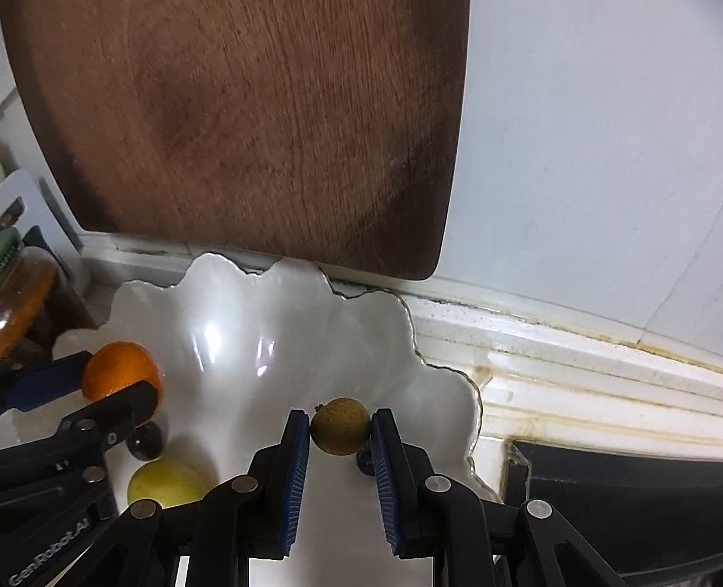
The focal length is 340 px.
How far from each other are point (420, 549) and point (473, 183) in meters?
0.14

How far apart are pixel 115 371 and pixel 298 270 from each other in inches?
4.61

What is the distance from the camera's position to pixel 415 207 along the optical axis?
0.12 meters

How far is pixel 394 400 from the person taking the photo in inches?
7.07

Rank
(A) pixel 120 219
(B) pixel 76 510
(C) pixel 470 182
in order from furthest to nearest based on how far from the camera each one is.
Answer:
(A) pixel 120 219, (C) pixel 470 182, (B) pixel 76 510

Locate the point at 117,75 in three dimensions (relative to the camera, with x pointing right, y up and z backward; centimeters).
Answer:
(-10.9, 10.6, -10.4)

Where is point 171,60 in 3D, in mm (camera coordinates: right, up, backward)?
(-73, 97, -98)

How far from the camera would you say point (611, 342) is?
186mm

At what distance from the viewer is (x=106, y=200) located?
17.0cm

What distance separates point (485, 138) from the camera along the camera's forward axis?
0.424 ft

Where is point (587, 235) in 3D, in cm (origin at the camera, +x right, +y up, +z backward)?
(11.5, 3.2, -14.5)

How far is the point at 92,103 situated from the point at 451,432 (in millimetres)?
248

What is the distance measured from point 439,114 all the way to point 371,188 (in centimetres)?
4.0

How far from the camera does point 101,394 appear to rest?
0.380 ft

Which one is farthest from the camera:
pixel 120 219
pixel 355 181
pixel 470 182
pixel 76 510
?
pixel 120 219

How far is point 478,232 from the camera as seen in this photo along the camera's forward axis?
168 millimetres

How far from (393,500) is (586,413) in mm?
200

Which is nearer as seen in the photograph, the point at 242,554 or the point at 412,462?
the point at 242,554

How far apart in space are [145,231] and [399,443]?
19.4cm

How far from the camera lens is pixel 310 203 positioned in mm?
139

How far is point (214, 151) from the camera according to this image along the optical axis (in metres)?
0.13

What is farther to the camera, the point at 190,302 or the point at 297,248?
the point at 190,302

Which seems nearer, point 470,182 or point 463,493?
point 463,493
